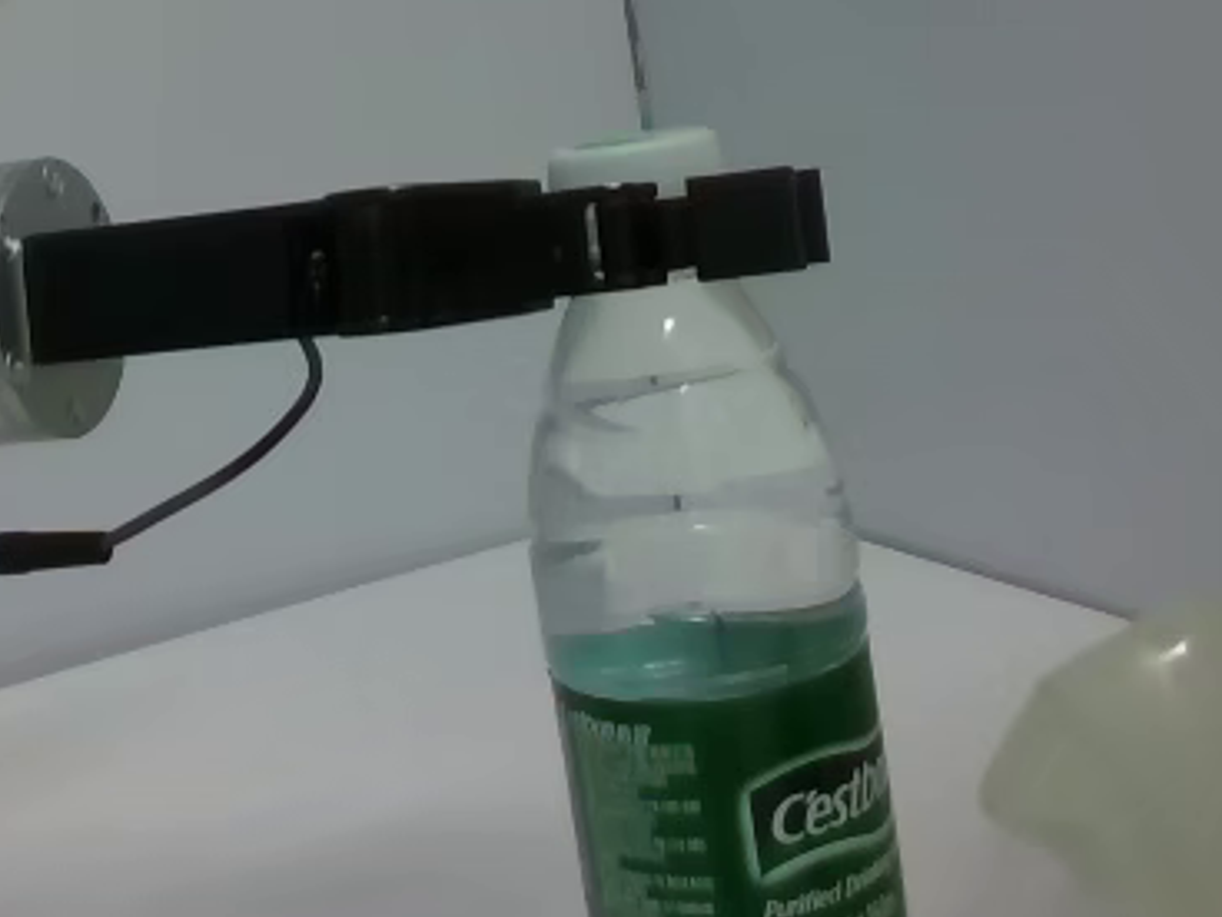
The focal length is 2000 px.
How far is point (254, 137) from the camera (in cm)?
83.1
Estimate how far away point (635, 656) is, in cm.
35.3
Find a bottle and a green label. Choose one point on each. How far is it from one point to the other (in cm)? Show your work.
Bottle: at (702, 619), depth: about 34.9 cm
Green label: at (732, 818), depth: about 34.8 cm
Difference across the image: about 3.4 cm
Depth difference = 34.9 - 34.8 = 0.1 cm
Straight-line distance = sqrt(difference across the image^2 + depth difference^2) = sqrt(3.4^2 + 0.1^2) = 3.4 cm
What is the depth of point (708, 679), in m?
0.347
